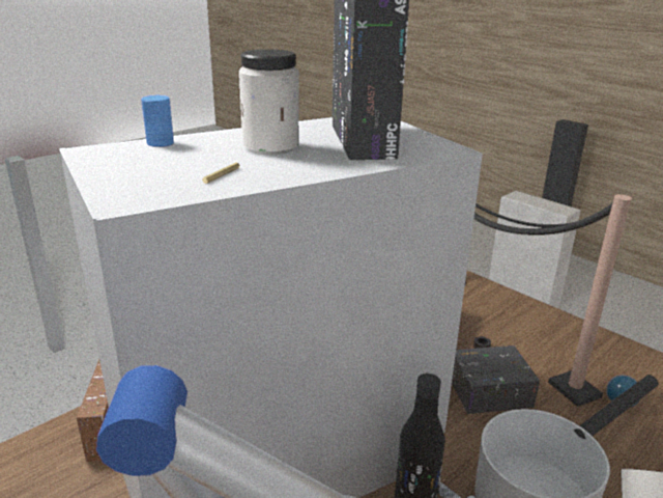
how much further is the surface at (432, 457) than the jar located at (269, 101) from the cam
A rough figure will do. 10cm
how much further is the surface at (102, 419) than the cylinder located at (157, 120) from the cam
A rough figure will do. 18cm
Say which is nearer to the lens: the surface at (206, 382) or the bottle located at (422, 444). the surface at (206, 382)
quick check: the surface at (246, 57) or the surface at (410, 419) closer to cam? the surface at (246, 57)
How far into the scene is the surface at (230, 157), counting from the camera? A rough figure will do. 68cm
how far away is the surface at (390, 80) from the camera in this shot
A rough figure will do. 65cm
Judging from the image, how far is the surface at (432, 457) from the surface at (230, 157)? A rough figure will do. 46cm
